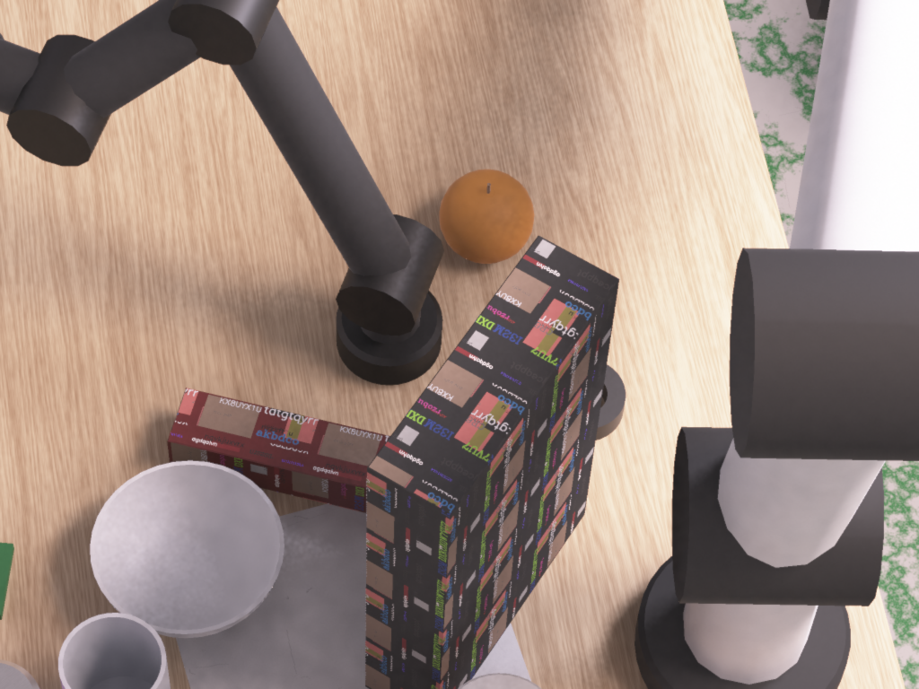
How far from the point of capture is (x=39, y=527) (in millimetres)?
2024

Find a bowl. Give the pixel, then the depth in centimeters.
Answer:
[188,548], 201.4 centimeters

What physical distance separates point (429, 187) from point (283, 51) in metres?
0.361

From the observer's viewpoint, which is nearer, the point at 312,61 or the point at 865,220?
the point at 865,220

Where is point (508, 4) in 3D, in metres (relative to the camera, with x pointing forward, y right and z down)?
(2.268, 0.038, -0.264)

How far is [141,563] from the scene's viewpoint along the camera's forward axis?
200.6 cm

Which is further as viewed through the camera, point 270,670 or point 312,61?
point 312,61

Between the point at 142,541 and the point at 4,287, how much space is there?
237 mm

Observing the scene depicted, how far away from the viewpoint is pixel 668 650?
1.953 meters

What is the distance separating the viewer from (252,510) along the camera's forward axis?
2005mm

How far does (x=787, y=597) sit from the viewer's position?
1801mm

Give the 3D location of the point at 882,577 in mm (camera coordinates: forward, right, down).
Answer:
(3002, 435, 239)

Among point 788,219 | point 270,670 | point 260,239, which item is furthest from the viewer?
point 788,219

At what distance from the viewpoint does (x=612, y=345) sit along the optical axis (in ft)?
6.934

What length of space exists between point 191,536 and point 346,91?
395mm

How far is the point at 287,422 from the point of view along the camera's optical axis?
2.029 metres

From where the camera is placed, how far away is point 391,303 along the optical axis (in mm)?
1999

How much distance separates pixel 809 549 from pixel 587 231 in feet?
1.578
